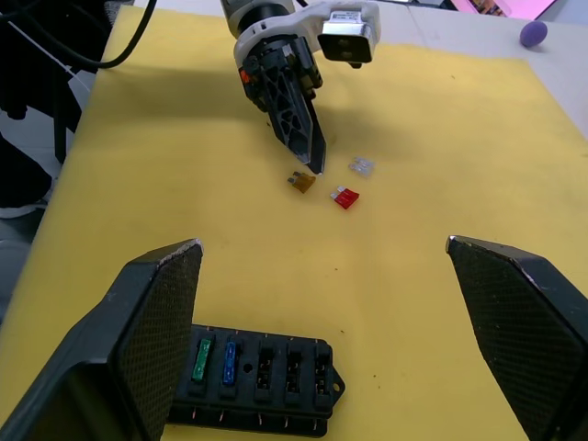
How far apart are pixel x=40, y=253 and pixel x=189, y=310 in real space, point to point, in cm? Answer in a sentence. Going straight from pixel x=40, y=253 to pixel x=189, y=310 covers 18.4 centimetres.
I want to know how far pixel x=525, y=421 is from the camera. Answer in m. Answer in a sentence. The distance from the camera to pixel x=525, y=421 is 0.070 metres.
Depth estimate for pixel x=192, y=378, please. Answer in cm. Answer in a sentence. Pixel x=192, y=378 is at a depth of 17.2 centimetres.
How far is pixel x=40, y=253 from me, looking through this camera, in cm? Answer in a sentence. The camera sees pixel x=40, y=253 at a depth of 22.2 centimetres.
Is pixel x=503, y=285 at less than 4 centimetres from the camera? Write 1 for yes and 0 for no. 0
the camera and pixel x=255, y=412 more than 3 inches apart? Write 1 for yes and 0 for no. 1
